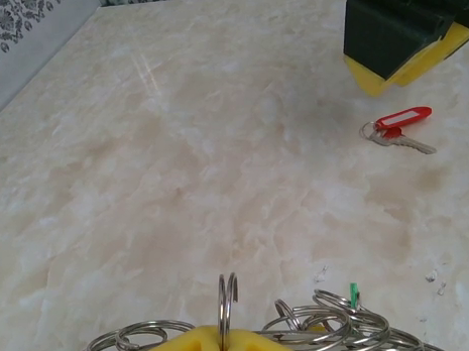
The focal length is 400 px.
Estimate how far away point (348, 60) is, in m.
0.27
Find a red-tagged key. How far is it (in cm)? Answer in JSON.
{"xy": [413, 115], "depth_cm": 34.3}
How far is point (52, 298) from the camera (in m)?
0.33
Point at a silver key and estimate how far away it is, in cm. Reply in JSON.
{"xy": [401, 140], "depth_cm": 33.6}
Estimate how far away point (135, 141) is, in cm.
43.6
